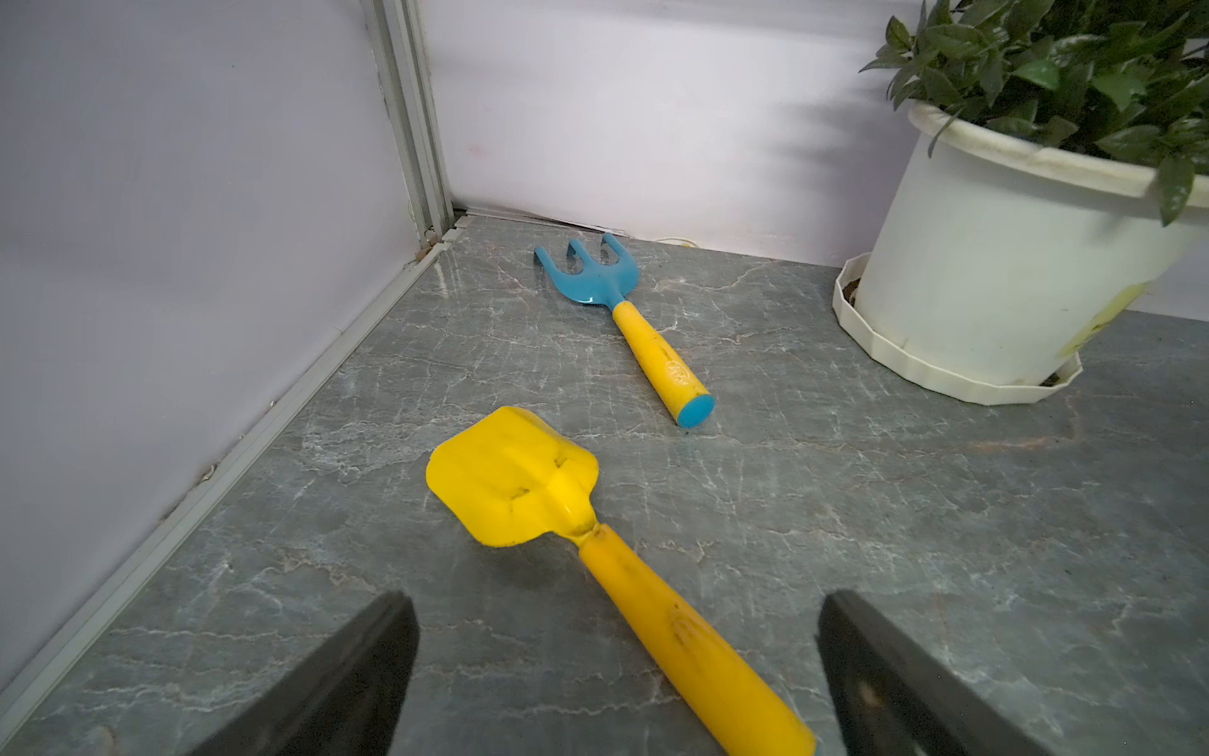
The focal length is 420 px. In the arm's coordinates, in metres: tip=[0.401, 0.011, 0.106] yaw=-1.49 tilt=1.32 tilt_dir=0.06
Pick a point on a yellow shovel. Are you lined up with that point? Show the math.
Yellow shovel: at (514, 479)
Going straight down, the gripper lands at: (595, 722)
Offset right in the picture ≈ -0.041 m
Offset up in the picture ≈ 0.082 m
Picture right, in the arm's axes = (cos(yaw), sin(yaw)) = (cos(-1.49), sin(-1.49)) = (0.081, -0.997)
Picture up, in the arm's axes = (-sin(yaw), cos(yaw)) = (0.997, 0.081)
Move = offset right · picture right + offset up · picture up = -0.041 · (0.081, -0.997) + 0.082 · (0.997, 0.081) = (0.078, 0.048) m
New position = tip + move = (0.401, 0.011) + (0.078, 0.048) = (0.479, 0.059) m
Length of the move = √(0.078² + 0.048²) = 0.092 m
Lined up (within 0.02 m)? 0.092 ≥ 0.02, so no
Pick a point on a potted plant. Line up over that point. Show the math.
Potted plant: at (1051, 200)
Going straight down, the gripper lands at: (595, 722)
Offset right in the picture ≈ 0.214 m
Offset up in the picture ≈ 0.167 m
Picture right, in the arm's axes = (cos(yaw), sin(yaw)) = (cos(-1.49), sin(-1.49)) = (0.081, -0.997)
Picture up, in the arm's axes = (-sin(yaw), cos(yaw)) = (0.997, 0.081)
Move = offset right · picture right + offset up · picture up = 0.214 · (0.081, -0.997) + 0.167 · (0.997, 0.081) = (0.184, -0.200) m
New position = tip + move = (0.401, 0.011) + (0.184, -0.200) = (0.585, -0.189) m
Length of the move = √(0.184² + (-0.200)²) = 0.272 m
Lined up already (within 0.02 m)? 0.272 ≥ 0.02, so no
